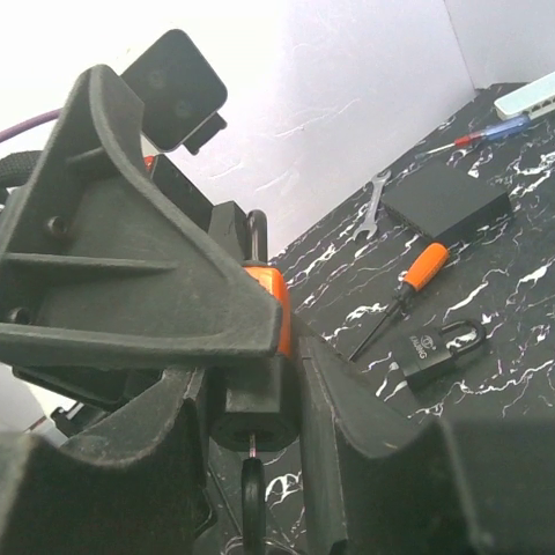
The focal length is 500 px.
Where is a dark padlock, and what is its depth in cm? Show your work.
Pixel: (426, 357)
Endpoints: (401, 368), (482, 325)
Size in the image = sqrt((482 - 401)^2 + (368 - 325)^2) = 92 px
Physical size: about 8.9 cm
Distance from the camera = focal length * physical size / size in the image = 500 * 8.9 / 92 = 48.4 cm
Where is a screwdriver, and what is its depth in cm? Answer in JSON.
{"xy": [433, 257], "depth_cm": 56.2}
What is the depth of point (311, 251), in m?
0.758
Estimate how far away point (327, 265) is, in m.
0.705
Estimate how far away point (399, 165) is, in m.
0.817
